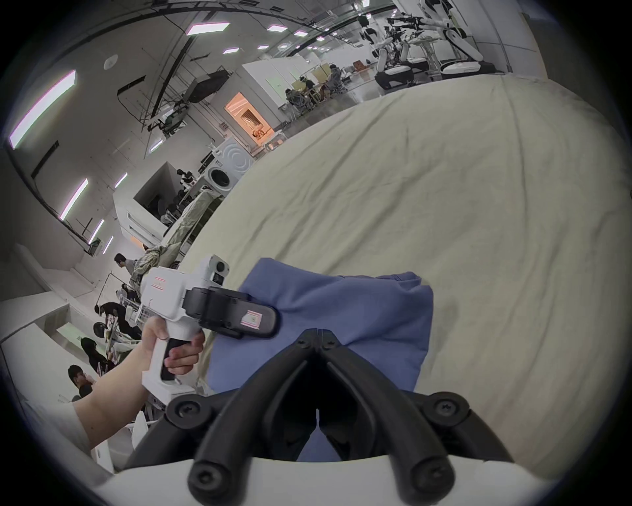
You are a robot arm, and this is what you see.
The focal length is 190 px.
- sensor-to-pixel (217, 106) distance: 5486 mm
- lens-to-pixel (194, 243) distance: 899 mm
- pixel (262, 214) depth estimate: 460 mm
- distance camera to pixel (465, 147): 203 mm
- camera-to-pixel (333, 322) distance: 159 mm
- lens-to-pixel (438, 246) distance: 161 mm
